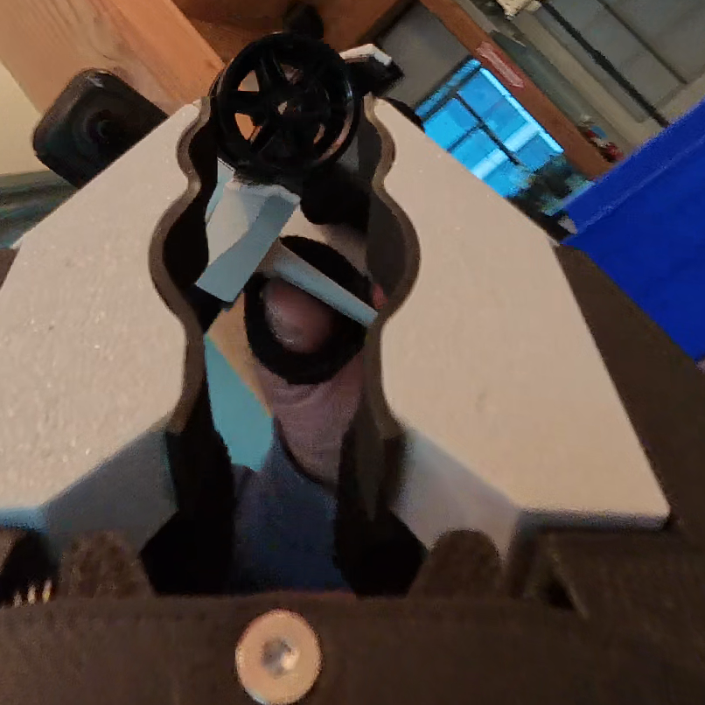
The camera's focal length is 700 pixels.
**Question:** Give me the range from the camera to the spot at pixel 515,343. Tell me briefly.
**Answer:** Maybe 8.4 centimeters.

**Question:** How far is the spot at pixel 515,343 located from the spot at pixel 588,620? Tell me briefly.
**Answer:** Somewhere around 3.1 centimeters.

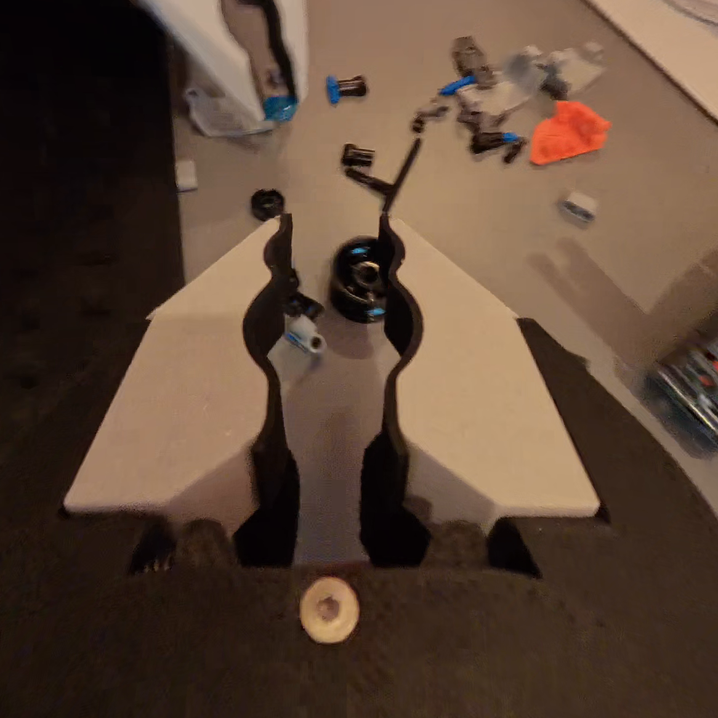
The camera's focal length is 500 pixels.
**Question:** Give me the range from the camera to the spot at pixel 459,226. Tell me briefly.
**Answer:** Maybe 22.1 centimeters.

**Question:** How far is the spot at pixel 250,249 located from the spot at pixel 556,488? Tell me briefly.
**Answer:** Somewhere around 7.7 centimeters.

